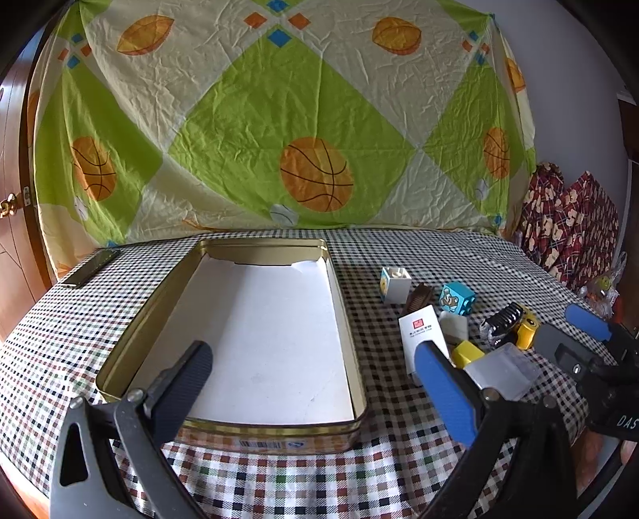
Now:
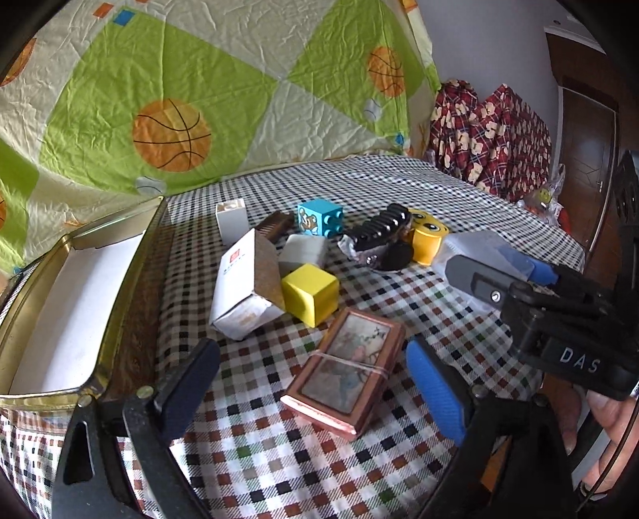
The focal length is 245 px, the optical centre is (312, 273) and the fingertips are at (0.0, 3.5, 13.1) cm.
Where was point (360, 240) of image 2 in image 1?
[496, 329]
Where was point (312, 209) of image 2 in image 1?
[456, 292]
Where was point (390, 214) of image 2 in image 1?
[511, 311]
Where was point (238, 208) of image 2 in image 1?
[405, 278]
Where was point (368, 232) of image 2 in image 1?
[499, 322]
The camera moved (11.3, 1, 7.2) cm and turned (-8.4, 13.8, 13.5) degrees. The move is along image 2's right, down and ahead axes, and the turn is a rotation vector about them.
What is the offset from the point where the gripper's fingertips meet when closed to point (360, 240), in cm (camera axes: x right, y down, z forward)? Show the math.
Same point in image 1: (496, 329)
Lens distortion: too large to triangulate
Estimated depth ≈ 17.8 cm
Right of the camera = (x - centre x) * depth / focal length = (360 - 312) * 17.8 / 245 = 3.5 cm
Down from the camera = (y - centre y) * depth / focal length = (240 - 273) * 17.8 / 245 = -2.4 cm
Offset = (right, down, depth) - fingertips = (3.5, -2.4, 17.8) - (0.0, 3.5, 13.1) = (3.5, -5.9, 4.7) cm
Between the fingers? no
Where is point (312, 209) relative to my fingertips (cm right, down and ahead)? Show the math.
Same point in image 1: (456, 292)
Lens distortion: too large to triangulate
Estimated depth ≈ 24.3 cm
Right of the camera = (x - centre x) * depth / focal length = (312 - 312) * 24.3 / 245 = 0.0 cm
Down from the camera = (y - centre y) * depth / focal length = (209 - 273) * 24.3 / 245 = -6.3 cm
Offset = (right, down, depth) - fingertips = (0.0, -6.3, 24.3) - (0.0, 3.5, 13.1) = (0.0, -9.8, 11.2) cm
Between the fingers? no
